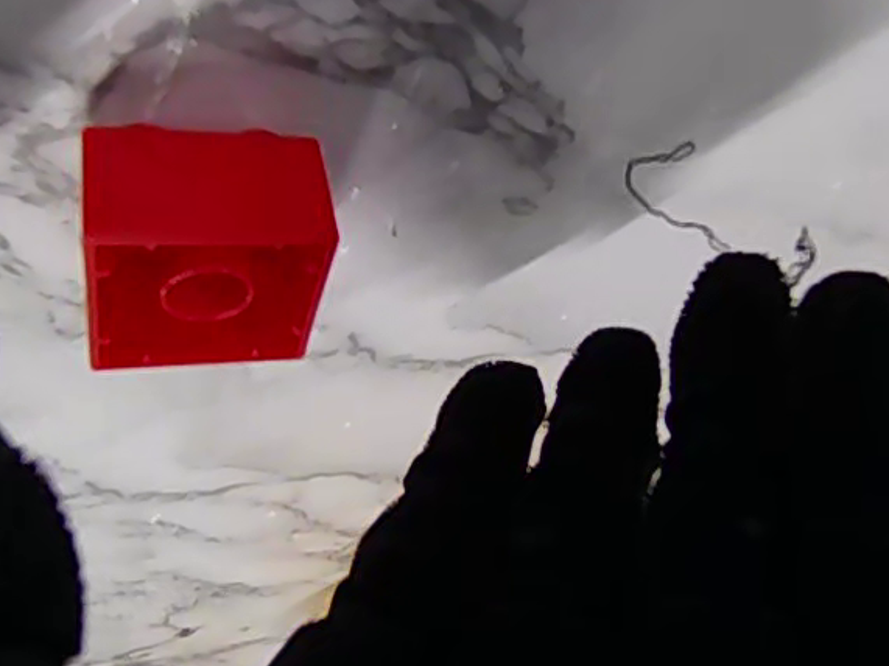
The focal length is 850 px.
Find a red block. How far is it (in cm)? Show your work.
Pixel: (209, 223)
Edge pixels: (85, 248), (337, 235)
Apparent size = √((337 − 85)² + (248 − 235)²) = 252 px
Physical size ≈ 3.1 cm
Depth = focal length × physical size ÷ apparent size = 850 × 3.1 ÷ 252 = 10.5 cm
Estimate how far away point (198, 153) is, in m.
0.117
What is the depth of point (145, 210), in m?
0.107
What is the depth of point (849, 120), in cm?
16.7
